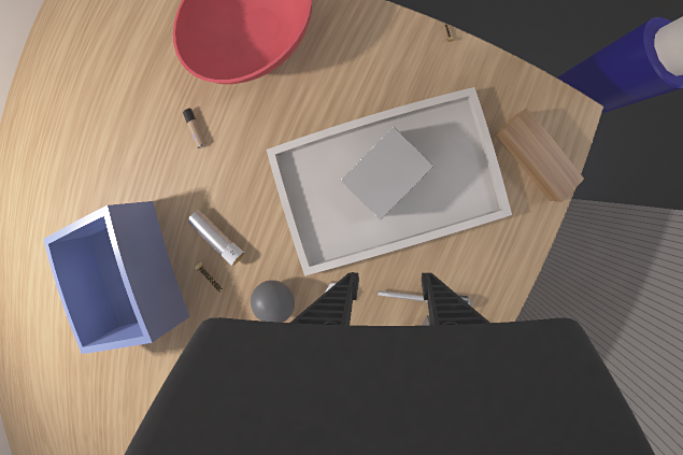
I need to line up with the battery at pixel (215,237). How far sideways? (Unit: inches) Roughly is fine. For the battery at pixel (215,237): 7 inches to the left.
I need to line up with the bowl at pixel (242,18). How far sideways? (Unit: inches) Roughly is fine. For the bowl at pixel (242,18): 6 inches to the left.
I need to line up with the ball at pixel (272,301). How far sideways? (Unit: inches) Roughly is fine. For the ball at pixel (272,301): 4 inches to the left.
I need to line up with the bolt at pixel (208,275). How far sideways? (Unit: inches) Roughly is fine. For the bolt at pixel (208,275): 7 inches to the left.
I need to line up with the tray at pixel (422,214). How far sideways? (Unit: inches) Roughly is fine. For the tray at pixel (422,214): 1 inch to the right.
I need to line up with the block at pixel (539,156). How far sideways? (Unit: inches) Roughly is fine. For the block at pixel (539,156): 5 inches to the right.
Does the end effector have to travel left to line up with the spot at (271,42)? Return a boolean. True
